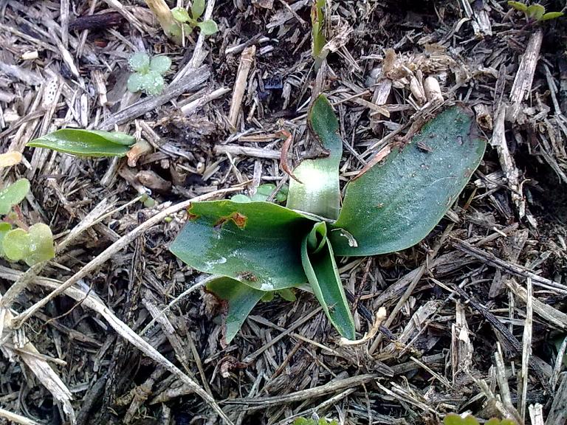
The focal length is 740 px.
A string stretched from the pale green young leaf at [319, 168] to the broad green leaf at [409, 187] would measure 2.2 centimeters.
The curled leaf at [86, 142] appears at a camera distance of 18.8 centimeters.
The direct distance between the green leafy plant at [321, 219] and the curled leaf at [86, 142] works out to 6.4 centimeters.
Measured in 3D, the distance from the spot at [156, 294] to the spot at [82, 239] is 2.4 centimeters.
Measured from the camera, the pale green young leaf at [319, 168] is 18.1 centimeters away.
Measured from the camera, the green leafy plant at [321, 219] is 17.6 centimeters away.
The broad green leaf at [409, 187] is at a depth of 17.7 centimeters.
